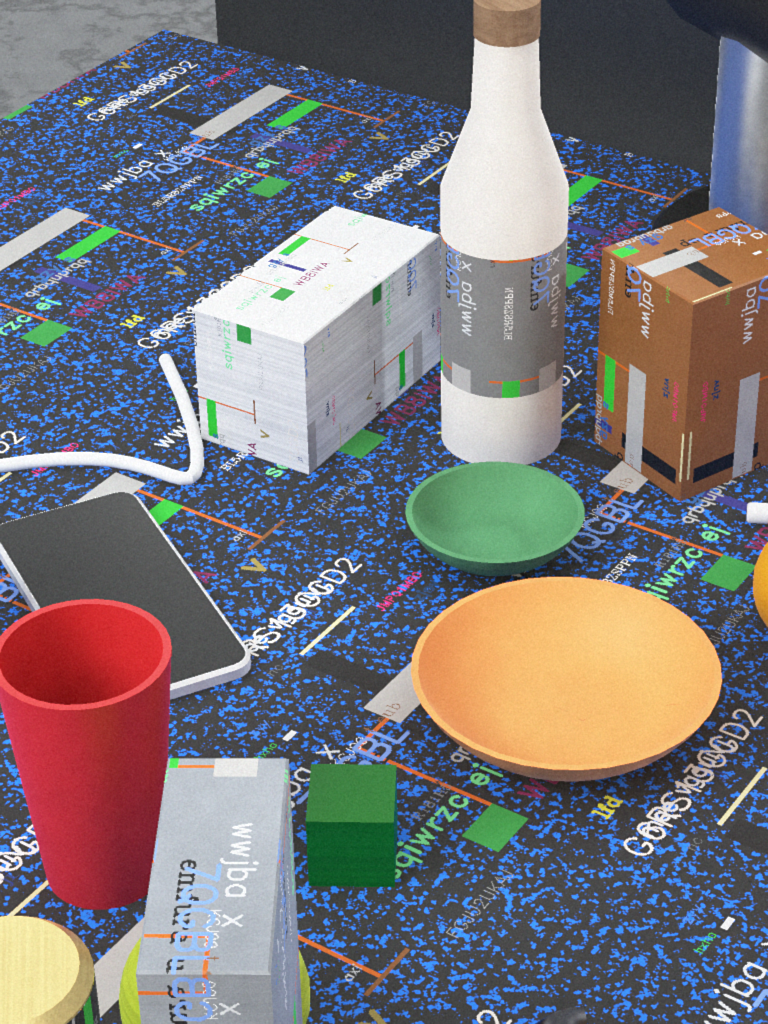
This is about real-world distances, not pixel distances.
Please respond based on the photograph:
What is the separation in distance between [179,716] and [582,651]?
0.579 feet

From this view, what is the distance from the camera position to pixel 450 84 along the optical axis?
62.36 inches

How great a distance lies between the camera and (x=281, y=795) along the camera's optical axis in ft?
2.260

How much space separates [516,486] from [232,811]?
0.455 metres

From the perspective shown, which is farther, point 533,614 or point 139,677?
point 533,614

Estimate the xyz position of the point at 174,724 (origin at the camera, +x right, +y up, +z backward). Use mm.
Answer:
(-89, -90, -996)

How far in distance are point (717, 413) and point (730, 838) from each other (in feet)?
0.824

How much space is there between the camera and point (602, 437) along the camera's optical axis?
1.163 m

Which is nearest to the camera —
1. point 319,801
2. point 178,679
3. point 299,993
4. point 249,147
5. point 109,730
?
point 299,993

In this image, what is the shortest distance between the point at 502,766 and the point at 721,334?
0.260 metres

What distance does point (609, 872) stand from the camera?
3.009 feet

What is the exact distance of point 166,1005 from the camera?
0.638m

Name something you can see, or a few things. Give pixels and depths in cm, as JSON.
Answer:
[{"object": "phone", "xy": [124, 570], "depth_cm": 107.4}, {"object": "bottle", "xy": [503, 254], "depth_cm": 108.7}]

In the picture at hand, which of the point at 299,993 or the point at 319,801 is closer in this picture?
the point at 299,993

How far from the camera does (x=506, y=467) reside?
3.659ft

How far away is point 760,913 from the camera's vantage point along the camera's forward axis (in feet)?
2.943

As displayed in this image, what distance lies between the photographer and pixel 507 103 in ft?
3.476

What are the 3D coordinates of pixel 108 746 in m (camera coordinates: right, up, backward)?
(-0.100, -0.085, -0.850)
